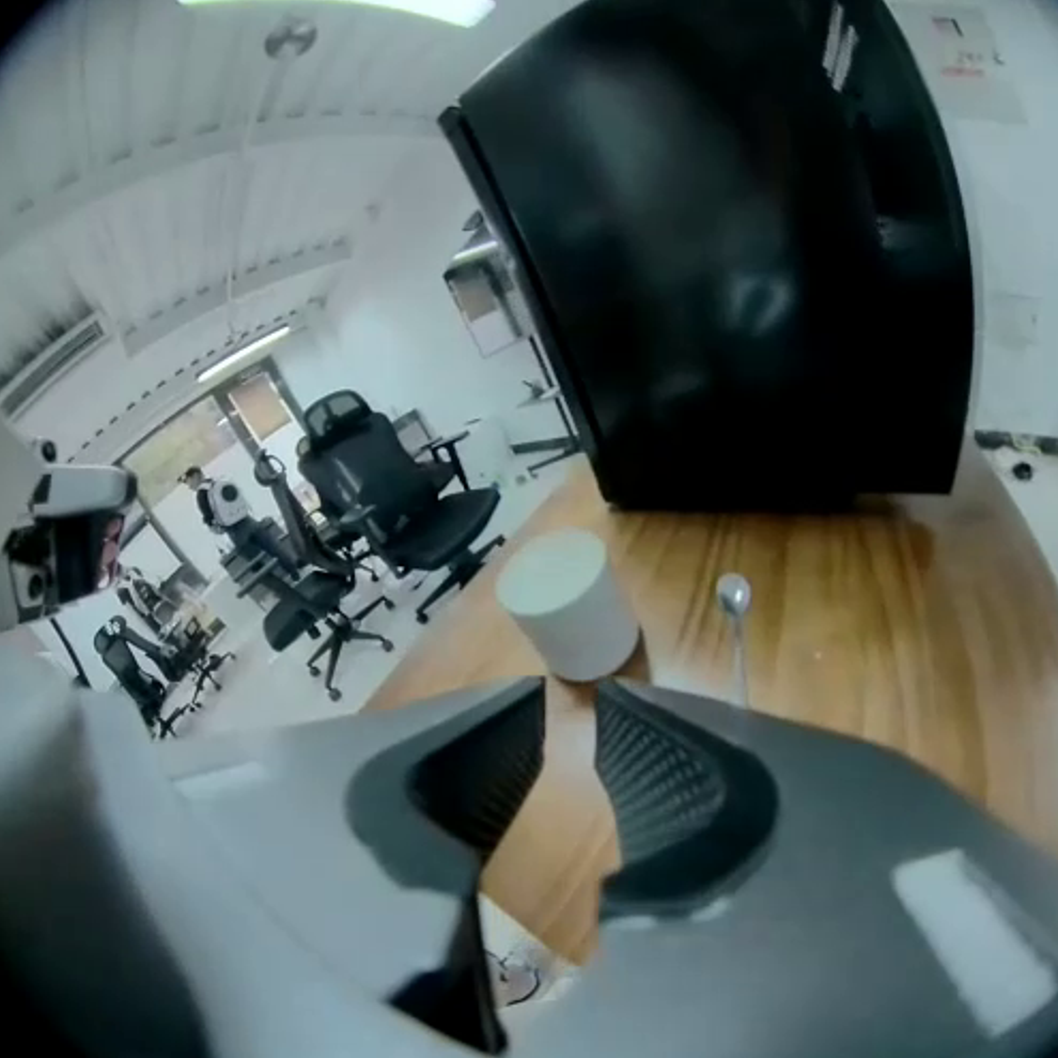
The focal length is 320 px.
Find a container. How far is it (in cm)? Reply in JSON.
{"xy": [571, 603], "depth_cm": 18.7}
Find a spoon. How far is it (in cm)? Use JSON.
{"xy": [736, 599], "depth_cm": 23.1}
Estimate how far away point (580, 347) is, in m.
0.28
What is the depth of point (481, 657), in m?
0.29
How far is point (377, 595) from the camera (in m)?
2.04
